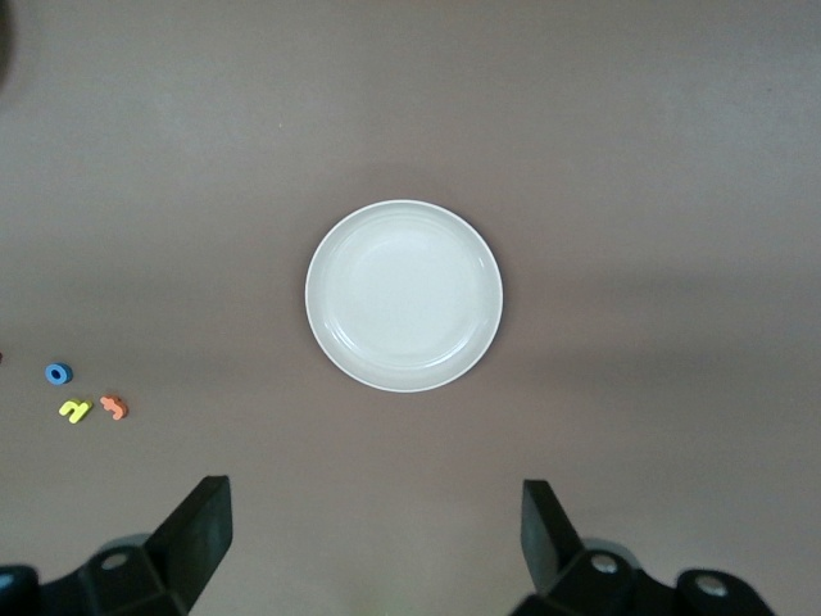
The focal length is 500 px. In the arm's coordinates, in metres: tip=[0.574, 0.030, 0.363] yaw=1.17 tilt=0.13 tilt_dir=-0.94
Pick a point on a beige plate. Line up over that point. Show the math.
Beige plate: pixel (402, 295)
Spot straight below the gripper: (424, 287)
Offset right in the image ≈ -0.022 m
Offset up in the image ≈ -0.008 m
Image right, in the arm's axes = (cos(yaw), sin(yaw)) = (cos(1.17), sin(1.17)) = (0.390, 0.921)
Image up, in the arm's axes = (-sin(yaw), cos(yaw)) = (-0.921, 0.390)
Move = offset right * image right + offset up * image up = -0.022 * (0.390, 0.921) + (-0.008) * (-0.921, 0.390) = (-0.001, -0.023) m
Goal = tip + move = (0.574, 0.030) + (-0.001, -0.023) = (0.573, 0.007) m
Length of the move = sqrt((-0.001)^2 + (-0.023)^2) = 0.023 m
Lined up before moving (within 0.02 m)? 0.023 >= 0.02, so no
